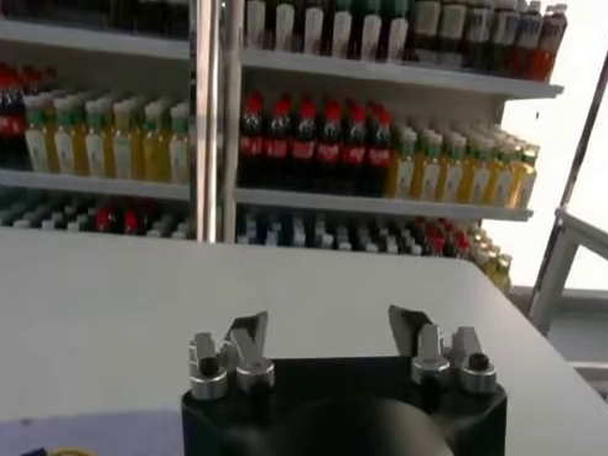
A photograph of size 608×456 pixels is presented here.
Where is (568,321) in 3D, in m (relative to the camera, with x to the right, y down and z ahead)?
(1.331, 0.469, 1.987)

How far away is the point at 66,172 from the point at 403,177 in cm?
91.7

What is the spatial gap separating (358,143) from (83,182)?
0.742m

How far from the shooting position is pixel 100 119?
1095mm

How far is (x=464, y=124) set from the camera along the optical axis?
1.372 m

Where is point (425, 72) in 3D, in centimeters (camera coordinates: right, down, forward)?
(31.8, -40.5, 106.2)

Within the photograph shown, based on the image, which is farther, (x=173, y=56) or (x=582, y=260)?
(x=582, y=260)

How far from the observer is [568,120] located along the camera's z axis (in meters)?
1.518

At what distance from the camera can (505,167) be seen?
45.11 inches

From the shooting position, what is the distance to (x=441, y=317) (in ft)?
1.587

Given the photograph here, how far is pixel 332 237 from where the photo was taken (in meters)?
1.326

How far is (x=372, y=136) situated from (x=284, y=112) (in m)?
0.248

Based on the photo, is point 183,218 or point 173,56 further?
point 183,218

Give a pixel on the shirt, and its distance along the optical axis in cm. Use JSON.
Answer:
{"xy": [32, 436], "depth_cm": 29.1}

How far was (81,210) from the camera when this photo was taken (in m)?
1.307

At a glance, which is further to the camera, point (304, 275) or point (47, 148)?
point (47, 148)

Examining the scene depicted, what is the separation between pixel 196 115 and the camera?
0.963 meters

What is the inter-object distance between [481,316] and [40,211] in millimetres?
1286
